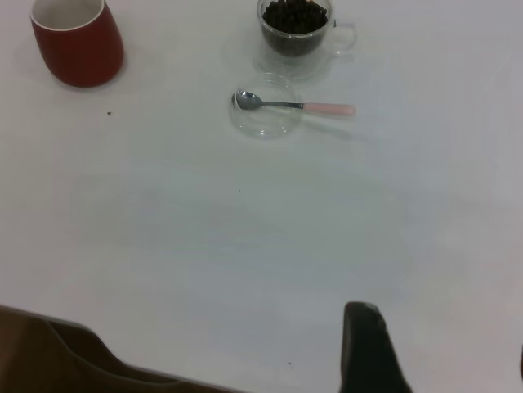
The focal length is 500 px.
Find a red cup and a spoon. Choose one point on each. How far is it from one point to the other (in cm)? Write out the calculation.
Red cup: at (77, 34), depth ≈ 53.5 cm
Spoon: at (248, 101), depth ≈ 59.5 cm
Offset in the image plane ≈ 19.0 cm
Depth offset = 59.5 - 53.5 = 6.0 cm
Distance = √(offset in the image plane² + depth offset²) = √(19.0² + 6.0²) = 19.9 cm
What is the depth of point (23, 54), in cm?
63.7
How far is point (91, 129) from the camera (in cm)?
58.0
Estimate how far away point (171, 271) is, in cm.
49.6
